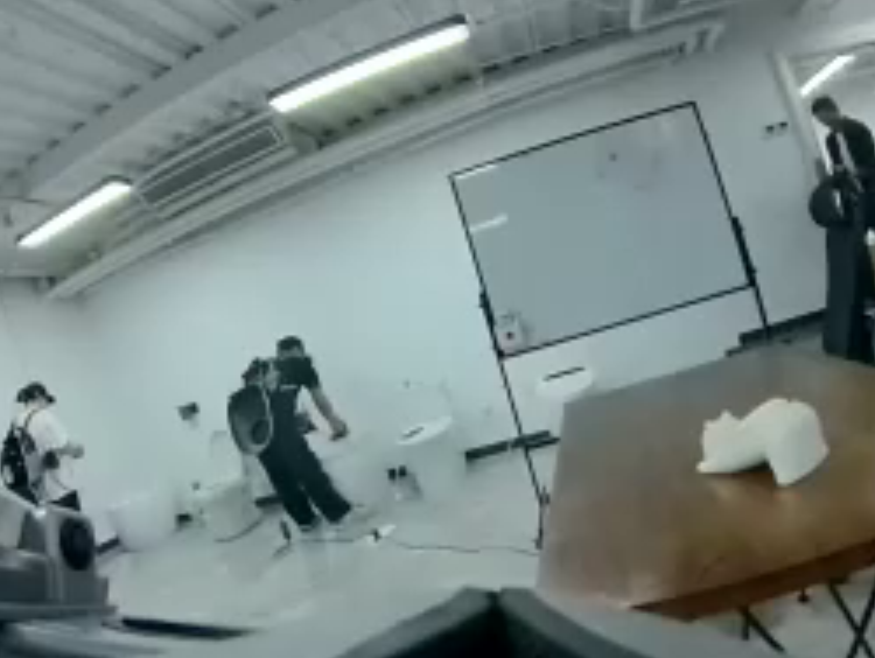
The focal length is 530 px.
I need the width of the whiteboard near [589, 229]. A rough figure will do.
I'd put it at 1.2 meters.
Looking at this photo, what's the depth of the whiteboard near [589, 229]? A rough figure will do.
Estimated at 2.4 meters.
